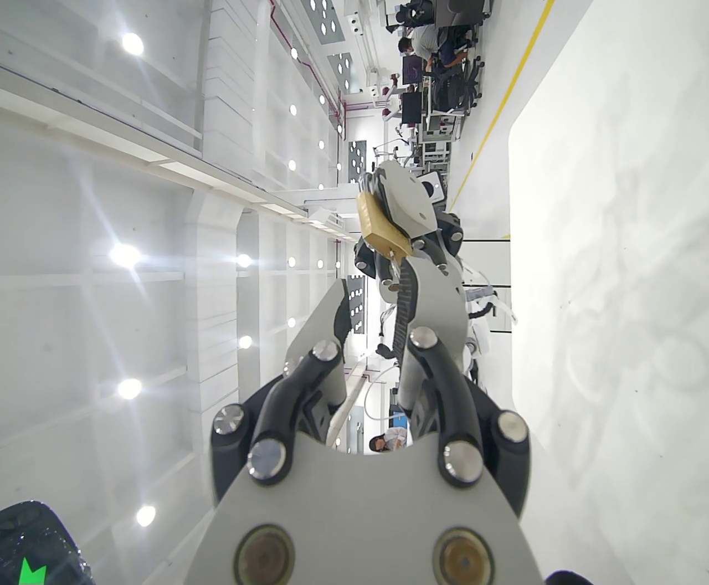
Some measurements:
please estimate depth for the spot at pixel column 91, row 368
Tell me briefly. The spot at pixel column 91, row 368 is at a depth of 125.0 in.
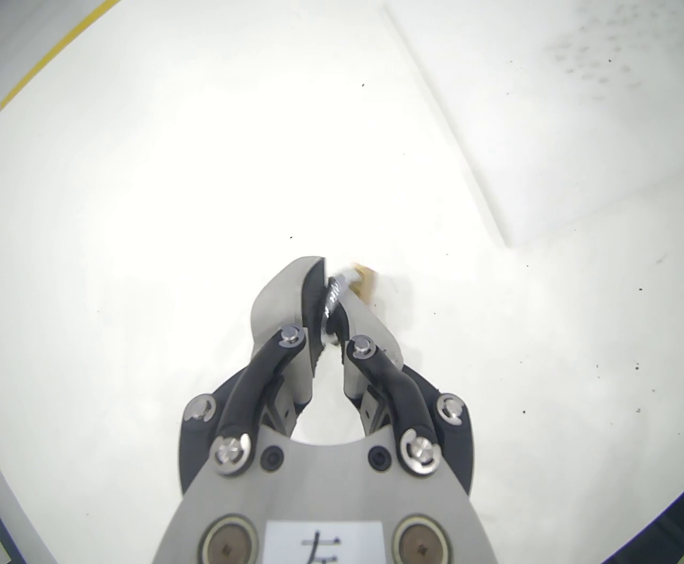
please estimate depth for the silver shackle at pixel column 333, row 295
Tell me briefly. The silver shackle at pixel column 333, row 295 is at a depth of 4.5 in.
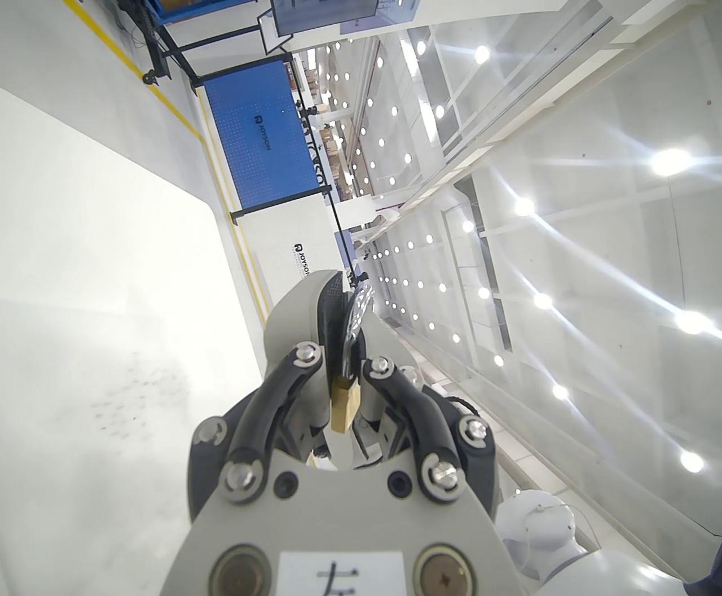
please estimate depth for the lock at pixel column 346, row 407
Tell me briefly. The lock at pixel column 346, row 407 is at a depth of 4.8 in.
